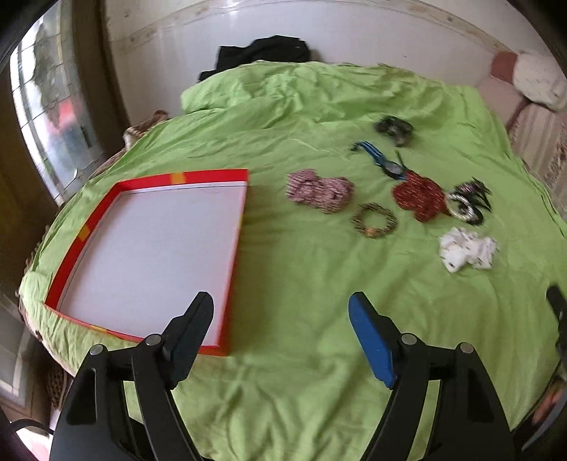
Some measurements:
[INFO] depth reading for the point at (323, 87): 19.3 inches
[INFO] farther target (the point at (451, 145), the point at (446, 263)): the point at (451, 145)
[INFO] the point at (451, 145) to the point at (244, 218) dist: 24.0 inches
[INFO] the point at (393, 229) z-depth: 10.1 inches
